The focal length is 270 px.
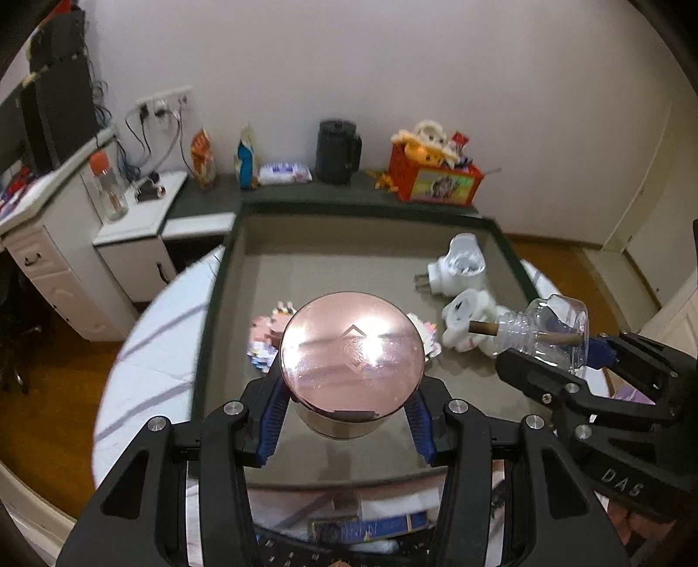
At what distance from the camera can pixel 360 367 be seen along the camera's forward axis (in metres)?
0.082

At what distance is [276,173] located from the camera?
923 mm

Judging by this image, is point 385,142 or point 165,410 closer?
point 165,410

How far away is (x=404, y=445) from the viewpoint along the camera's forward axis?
0.565 ft

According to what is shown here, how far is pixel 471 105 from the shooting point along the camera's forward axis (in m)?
0.852

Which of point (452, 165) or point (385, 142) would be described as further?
point (385, 142)

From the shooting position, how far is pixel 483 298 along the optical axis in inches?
7.63

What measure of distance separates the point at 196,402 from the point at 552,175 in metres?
1.861

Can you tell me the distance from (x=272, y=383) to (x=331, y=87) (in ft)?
3.312

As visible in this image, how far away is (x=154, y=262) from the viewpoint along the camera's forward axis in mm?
764

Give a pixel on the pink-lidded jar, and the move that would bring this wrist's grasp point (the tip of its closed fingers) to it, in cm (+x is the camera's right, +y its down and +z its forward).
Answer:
(351, 353), offset (0.3, -1.3, -4.6)

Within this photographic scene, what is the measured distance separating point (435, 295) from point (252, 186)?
0.831 m

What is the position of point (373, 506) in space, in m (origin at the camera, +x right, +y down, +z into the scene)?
(0.018, 0.130, 0.119)

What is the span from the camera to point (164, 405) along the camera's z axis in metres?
0.164

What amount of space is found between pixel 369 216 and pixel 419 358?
0.202 meters

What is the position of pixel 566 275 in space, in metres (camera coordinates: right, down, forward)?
(1.657, -0.086, 1.478)

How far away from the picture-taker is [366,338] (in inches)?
3.48
